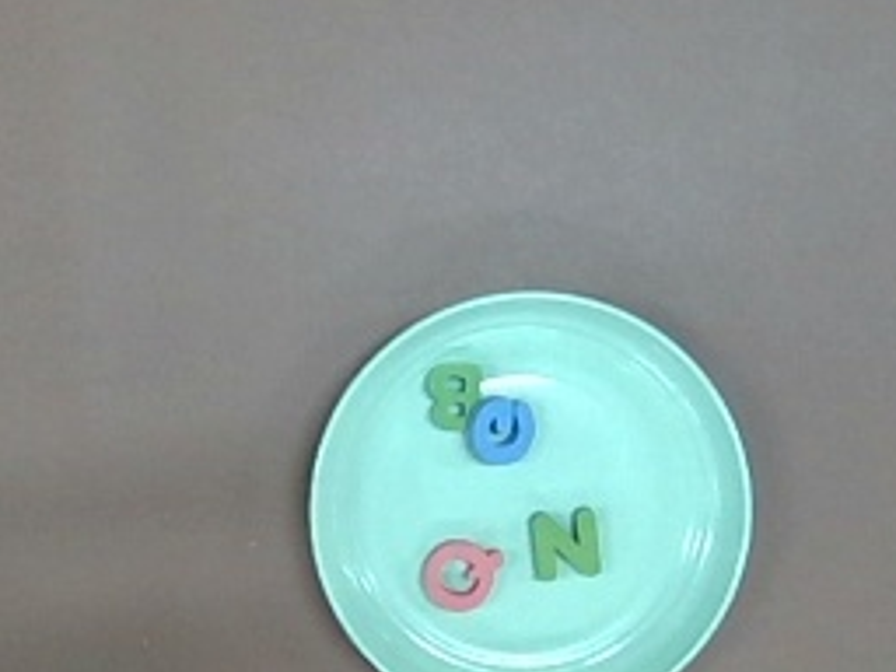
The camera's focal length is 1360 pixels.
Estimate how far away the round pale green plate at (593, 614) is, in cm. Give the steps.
Physical size ≈ 19.9 cm
Edges: (309, 511), (750, 511)
Size in the image = 750 - 309 = 441 px
Depth = focal length * physical size / size in the image = 1360 * 19.9 / 441 = 61.4 cm
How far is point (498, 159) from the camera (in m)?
0.628
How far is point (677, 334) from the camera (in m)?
0.629
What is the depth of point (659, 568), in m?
0.629
